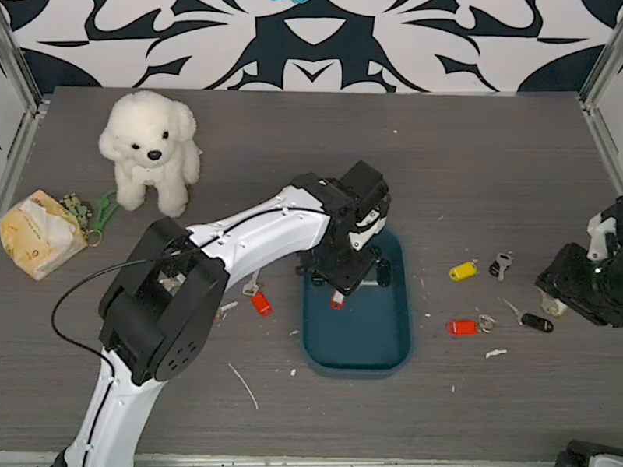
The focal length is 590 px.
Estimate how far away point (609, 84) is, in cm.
122.2
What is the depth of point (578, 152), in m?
1.173
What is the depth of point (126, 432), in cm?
60.4
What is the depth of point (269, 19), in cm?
112.1
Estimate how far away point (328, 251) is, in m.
0.777
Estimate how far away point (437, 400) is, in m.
0.855
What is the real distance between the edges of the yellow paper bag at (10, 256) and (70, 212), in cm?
11.5
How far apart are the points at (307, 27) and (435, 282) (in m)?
0.530
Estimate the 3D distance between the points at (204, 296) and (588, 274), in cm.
47.5
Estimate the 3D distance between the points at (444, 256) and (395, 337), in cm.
17.0
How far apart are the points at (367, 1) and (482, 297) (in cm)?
56.2
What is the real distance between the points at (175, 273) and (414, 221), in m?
0.571
